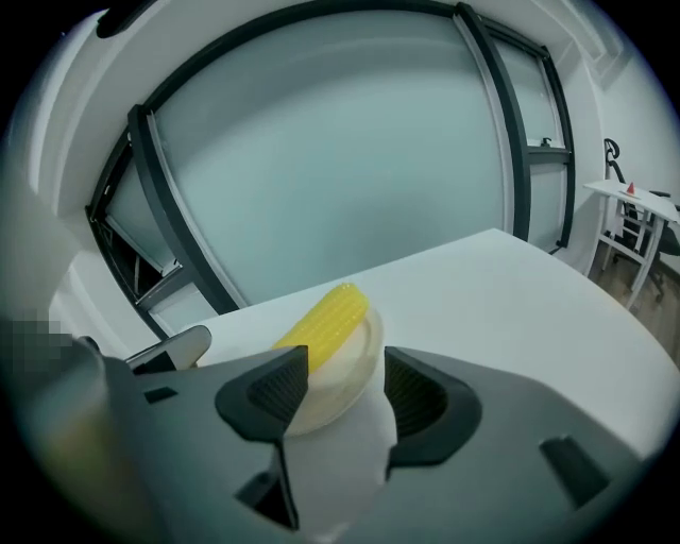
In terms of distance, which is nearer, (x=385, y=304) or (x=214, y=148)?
(x=385, y=304)

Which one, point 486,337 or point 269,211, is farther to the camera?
point 269,211

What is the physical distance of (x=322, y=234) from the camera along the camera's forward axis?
23.86 inches

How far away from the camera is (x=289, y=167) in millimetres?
486

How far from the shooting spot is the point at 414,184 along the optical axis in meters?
0.53

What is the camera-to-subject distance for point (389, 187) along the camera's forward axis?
53.8 cm

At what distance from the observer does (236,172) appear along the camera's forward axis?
471mm

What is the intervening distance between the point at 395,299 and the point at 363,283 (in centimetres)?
7.4

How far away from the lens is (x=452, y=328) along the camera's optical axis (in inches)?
5.95

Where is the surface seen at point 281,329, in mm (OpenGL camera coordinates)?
(-107, -105, -263)

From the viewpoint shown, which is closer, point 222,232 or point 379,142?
point 379,142

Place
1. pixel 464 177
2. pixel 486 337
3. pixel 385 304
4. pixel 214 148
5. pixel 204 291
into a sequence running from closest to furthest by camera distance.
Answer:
pixel 486 337
pixel 385 304
pixel 214 148
pixel 464 177
pixel 204 291

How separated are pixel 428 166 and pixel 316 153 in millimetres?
418

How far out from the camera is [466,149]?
18.26 inches

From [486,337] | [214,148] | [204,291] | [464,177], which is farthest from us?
[204,291]

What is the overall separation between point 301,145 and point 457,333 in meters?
0.64

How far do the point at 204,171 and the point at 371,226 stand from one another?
69.7cm

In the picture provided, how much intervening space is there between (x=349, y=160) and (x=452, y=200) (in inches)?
17.73

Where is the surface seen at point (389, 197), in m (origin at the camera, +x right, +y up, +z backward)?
(0.177, 0.273, -0.554)

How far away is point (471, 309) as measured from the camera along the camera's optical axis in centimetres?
15.8

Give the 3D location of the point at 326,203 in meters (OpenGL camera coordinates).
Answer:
(-0.055, 0.242, -0.554)

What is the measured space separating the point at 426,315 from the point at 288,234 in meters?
0.55

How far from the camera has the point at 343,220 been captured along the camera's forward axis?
1.922 ft
